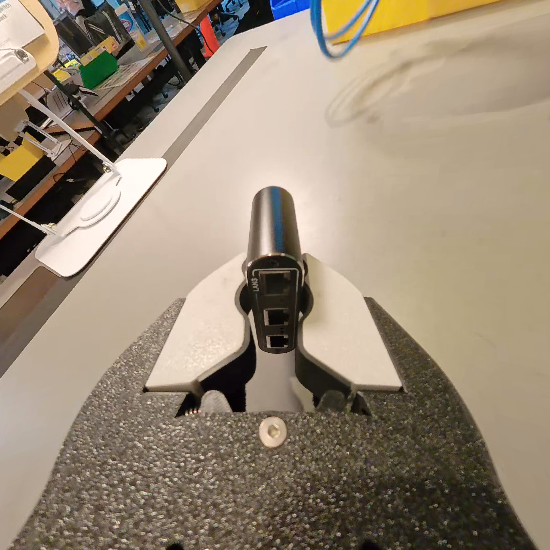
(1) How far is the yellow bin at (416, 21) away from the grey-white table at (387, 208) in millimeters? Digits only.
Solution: 323
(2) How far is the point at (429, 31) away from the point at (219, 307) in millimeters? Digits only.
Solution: 436
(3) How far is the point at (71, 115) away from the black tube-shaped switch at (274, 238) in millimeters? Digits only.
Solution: 2112
